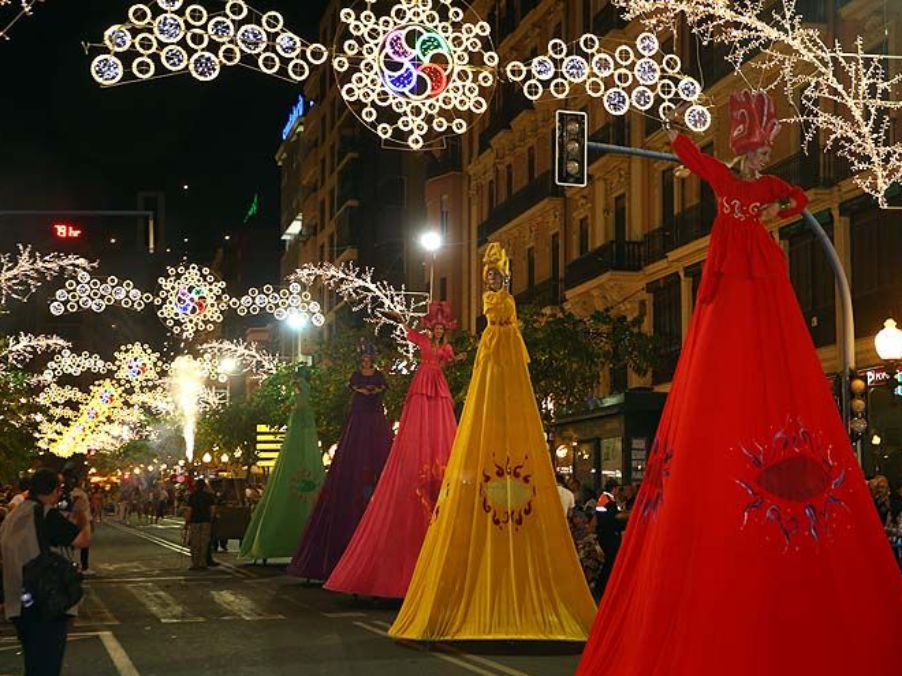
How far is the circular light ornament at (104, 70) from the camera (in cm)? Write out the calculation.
Edges: (90, 70), (123, 70)
Actual size ≈ 29.8 cm
Apparent size = 123 − 90 = 33 px
Focal length ≈ 1440 px
Distance from the camera = focal length × actual size ÷ apparent size = 1440 × 29.8 ÷ 33 = 1300.4 cm
